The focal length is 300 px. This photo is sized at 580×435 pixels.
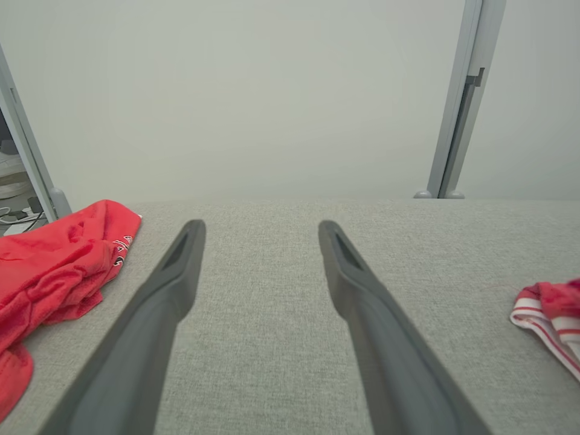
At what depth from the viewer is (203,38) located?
561mm

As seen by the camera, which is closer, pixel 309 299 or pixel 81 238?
pixel 309 299

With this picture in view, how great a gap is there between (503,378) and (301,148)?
0.554m

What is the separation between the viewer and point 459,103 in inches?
23.76

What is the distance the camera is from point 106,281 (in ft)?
0.847

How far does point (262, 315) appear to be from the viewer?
0.747ft

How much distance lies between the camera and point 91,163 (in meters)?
0.718

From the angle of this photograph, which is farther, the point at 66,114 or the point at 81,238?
the point at 66,114

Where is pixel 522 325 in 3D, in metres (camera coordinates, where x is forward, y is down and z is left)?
(0.212, 0.075, -0.162)

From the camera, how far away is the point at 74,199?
78.0cm

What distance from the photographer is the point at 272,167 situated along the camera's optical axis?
693 millimetres

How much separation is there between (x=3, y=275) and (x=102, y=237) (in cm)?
9.8

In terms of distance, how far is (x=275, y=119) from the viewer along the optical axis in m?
0.635

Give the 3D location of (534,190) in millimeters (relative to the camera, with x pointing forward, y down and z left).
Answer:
(681, -61, -550)

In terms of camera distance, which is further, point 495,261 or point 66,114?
point 66,114

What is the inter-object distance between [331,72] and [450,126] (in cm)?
27.4

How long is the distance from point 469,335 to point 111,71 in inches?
29.73

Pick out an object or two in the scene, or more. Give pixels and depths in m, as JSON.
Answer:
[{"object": "garment", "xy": [579, 315], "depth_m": 0.191}]
